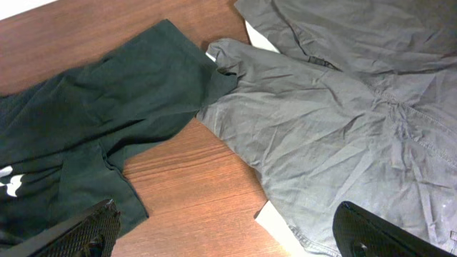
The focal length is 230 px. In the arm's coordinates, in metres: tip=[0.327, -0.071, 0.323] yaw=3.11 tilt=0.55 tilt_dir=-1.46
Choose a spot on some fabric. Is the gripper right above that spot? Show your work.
Fabric: pixel (113, 106)
Where the gripper would land: (243, 167)
Error right in the picture ≈ -0.247 m
Error up in the picture ≈ 0.113 m
Picture right, in the arm's axes = (cos(yaw), sin(yaw)) = (cos(3.11), sin(3.11)) = (-1.000, 0.032)
Picture up, in the arm's axes = (-sin(yaw), cos(yaw)) = (-0.032, -1.000)
Move = error right × picture right + error up × picture up = -0.247 × (-1.000, 0.032) + 0.113 × (-0.032, -1.000) = (0.243, -0.121) m
New position = tip + move = (0.327, -0.071) + (0.243, -0.121) = (0.570, -0.192) m
Length of the move = √(0.243² + (-0.121)²) = 0.271 m
Lined up (within 0.02 m)? 0.271 ≥ 0.02, so no
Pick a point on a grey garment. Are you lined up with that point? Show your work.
Grey garment: pixel (338, 143)
Where the gripper would land: (243, 167)
Error right in the picture ≈ 0.157 m
Error up in the picture ≈ 0.043 m
Picture right, in the arm's axes = (cos(yaw), sin(yaw)) = (cos(3.11), sin(3.11)) = (-1.000, 0.032)
Picture up, in the arm's axes = (-sin(yaw), cos(yaw)) = (-0.032, -1.000)
Move = error right × picture right + error up × picture up = 0.157 × (-1.000, 0.032) + 0.043 × (-0.032, -1.000) = (-0.158, -0.038) m
New position = tip + move = (0.327, -0.071) + (-0.158, -0.038) = (0.169, -0.109) m
Length of the move = √((-0.158)² + (-0.038)²) = 0.163 m
Lined up (within 0.02 m)? 0.163 ≥ 0.02, so no
